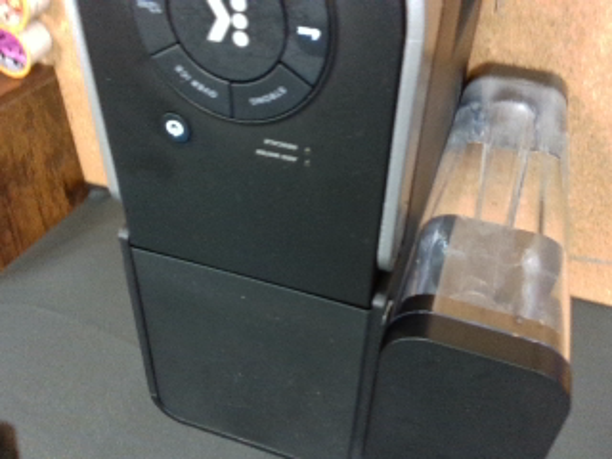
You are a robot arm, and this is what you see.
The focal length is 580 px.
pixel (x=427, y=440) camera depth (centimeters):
27.0
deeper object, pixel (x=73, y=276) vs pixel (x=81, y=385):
pixel (x=73, y=276)
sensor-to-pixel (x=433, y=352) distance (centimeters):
23.8
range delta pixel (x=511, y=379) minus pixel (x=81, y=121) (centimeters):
-41.2
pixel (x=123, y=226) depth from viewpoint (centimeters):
25.4
